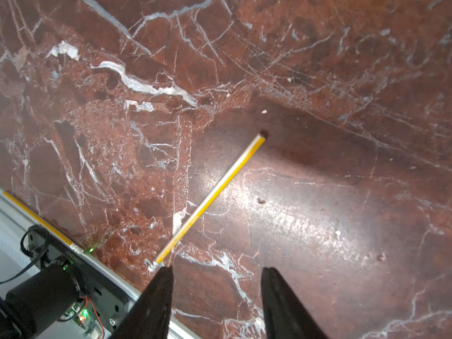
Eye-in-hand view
The gripper must shift which way to line up with the yellow pencil at <260, 139>, left or right?
(1) left (2) right
=> (2) right
Would moving the gripper 0.12 m in its pointing direction leave it still before the yellow pencil at <260, 139>?
(1) Yes (2) No
=> (2) No
